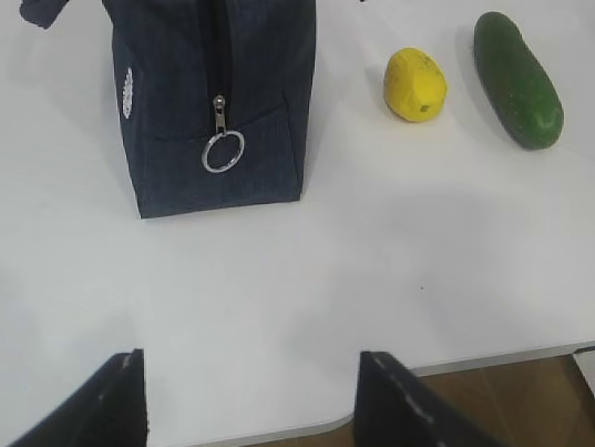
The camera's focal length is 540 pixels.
Input: Gripper yanks the lemon sideways, camera view: which way does it go, left or right?
Output: left
Input: If the robot grabbed at the view's centre and missed the lemon, which way should the next attempt move, left or right?
Output: right
Input: If the bag at pixel (208,111) were shoved to the left across the picture, would it head toward the edge or the middle?
Output: the edge
